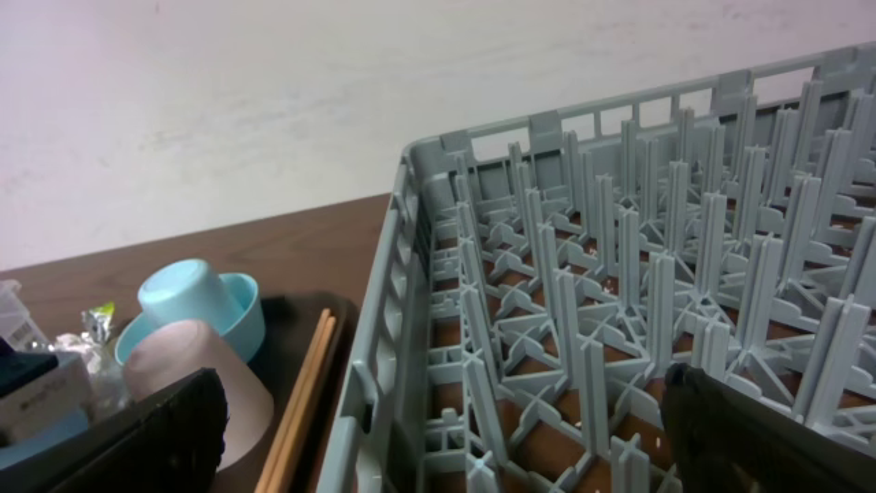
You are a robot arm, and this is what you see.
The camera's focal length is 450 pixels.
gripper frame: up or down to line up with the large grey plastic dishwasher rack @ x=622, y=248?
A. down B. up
A
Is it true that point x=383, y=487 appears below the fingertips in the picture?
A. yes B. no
A
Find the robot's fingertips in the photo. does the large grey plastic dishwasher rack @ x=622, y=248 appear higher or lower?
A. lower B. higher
B
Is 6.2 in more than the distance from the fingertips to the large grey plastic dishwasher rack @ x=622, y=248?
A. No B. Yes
A
